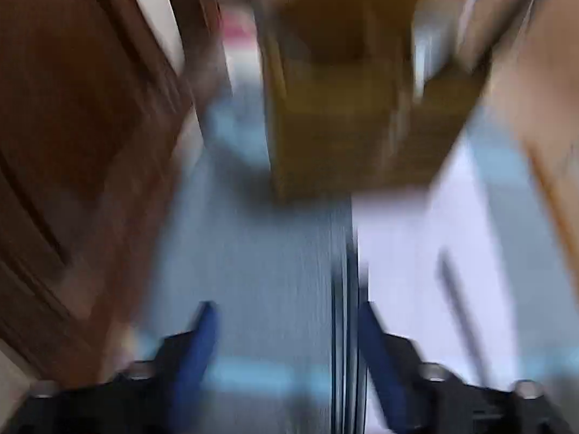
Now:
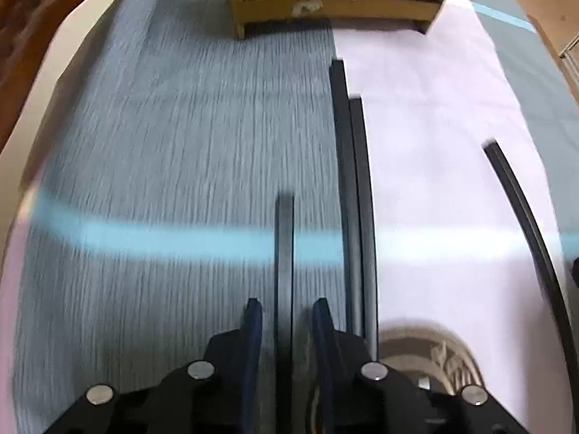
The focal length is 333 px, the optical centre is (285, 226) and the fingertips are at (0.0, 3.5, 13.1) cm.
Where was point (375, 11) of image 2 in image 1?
[386, 179]
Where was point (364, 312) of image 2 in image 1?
[355, 428]
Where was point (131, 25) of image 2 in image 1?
[195, 197]
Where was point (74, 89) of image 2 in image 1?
[151, 247]
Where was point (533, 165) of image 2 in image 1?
[498, 302]
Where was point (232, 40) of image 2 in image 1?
[273, 209]
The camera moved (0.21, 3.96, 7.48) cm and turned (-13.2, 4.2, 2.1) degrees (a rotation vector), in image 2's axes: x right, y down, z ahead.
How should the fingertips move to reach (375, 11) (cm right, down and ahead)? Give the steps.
In image 1: (386, 179)
Lens distortion: too large to triangulate
Depth by eye ≈ 17.9 cm
Right of the camera ≈ 5.9 cm
Down from the camera ≈ -14.1 cm
From the fingertips = (right, down, depth) - fingertips = (5.9, -14.1, 17.9) - (0.0, 3.5, 13.1) = (5.9, -17.6, 4.8) cm
Between the fingers? no
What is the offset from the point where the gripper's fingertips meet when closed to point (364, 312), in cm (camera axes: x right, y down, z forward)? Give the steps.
In image 1: (355, 428)
Lens distortion: too large to triangulate
Depth by eye ≈ 13.0 cm
Right of the camera ≈ 3.2 cm
Down from the camera ≈ 3.5 cm
From the fingertips = (right, down, depth) - fingertips = (3.2, 3.5, 13.0) - (0.0, 3.5, 13.1) = (3.2, 0.0, -0.1) cm
Between the fingers? maybe
